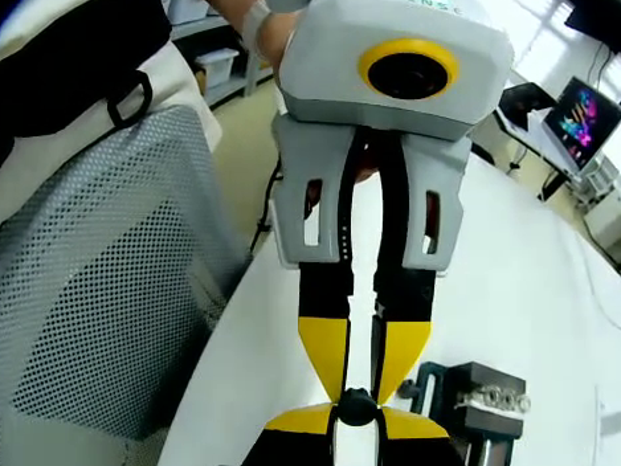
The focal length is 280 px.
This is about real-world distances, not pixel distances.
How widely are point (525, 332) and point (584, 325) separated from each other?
0.223m

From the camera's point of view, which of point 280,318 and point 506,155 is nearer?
point 280,318

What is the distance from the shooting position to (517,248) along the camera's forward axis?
373 millimetres

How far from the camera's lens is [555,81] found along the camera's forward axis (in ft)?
7.630

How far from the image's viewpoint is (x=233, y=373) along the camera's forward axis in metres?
0.196

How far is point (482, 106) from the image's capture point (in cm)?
7.3

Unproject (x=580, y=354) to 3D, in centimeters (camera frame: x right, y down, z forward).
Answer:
(43.9, 18.6, 26.5)

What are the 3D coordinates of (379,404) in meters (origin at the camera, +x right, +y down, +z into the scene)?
(0.031, 0.081, 0.113)

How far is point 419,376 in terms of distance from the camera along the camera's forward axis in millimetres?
216

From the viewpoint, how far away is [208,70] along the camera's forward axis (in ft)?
4.940

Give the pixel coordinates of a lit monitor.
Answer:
(581, 122)

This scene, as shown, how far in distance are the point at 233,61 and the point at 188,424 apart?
2.334 meters

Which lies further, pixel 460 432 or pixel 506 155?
pixel 506 155

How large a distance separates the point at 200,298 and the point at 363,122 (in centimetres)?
20.6

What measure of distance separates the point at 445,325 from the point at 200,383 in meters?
0.243

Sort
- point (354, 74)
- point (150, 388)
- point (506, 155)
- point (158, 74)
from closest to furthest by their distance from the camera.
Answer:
point (354, 74), point (158, 74), point (150, 388), point (506, 155)

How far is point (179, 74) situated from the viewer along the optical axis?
16.9cm

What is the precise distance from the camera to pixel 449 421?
0.570ft
